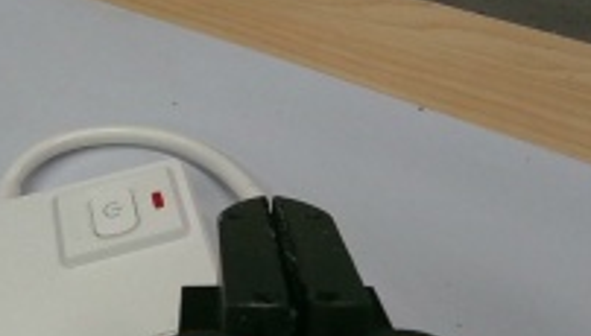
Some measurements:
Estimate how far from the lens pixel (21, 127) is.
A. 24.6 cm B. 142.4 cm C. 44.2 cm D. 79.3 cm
A
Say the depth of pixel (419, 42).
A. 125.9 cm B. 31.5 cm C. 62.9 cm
B
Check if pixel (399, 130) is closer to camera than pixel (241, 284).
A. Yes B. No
B
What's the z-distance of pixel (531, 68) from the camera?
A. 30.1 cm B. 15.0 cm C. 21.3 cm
A
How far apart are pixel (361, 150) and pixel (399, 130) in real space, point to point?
1.8 cm.
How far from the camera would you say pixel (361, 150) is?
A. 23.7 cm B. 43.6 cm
A
